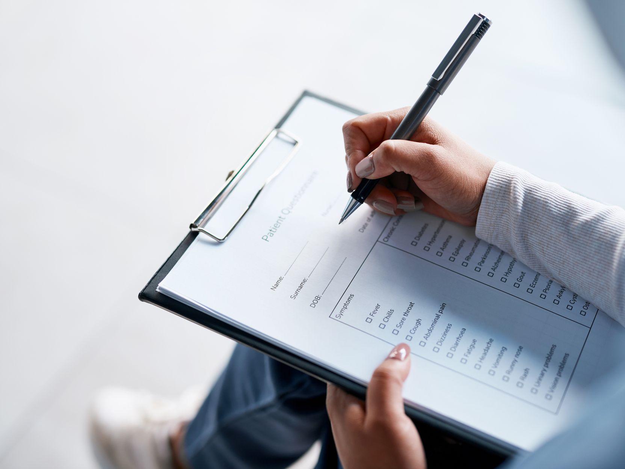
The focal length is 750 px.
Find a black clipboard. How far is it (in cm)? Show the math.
Position in the image: (308, 365)
Opposite edges: (181, 244), (498, 460)
Apparent span = sqrt((498 - 181)^2 + (460 - 244)^2) = 384 px
True span: about 19.8 cm
Distance = focal length * true span / apparent span = 750 * 19.8 / 384 = 38.7 cm
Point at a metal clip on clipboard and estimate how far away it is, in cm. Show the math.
Position in the image: (236, 179)
Opposite edges: (200, 232), (290, 134)
Apparent span = sqrt((290 - 200)^2 + (232 - 134)^2) = 133 px
True span: about 8.0 cm
Distance = focal length * true span / apparent span = 750 * 8.0 / 133 = 45.1 cm
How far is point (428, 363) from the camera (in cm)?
38.5
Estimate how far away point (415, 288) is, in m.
0.414
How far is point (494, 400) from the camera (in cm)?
37.5
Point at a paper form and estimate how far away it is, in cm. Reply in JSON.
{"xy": [404, 296], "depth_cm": 41.0}
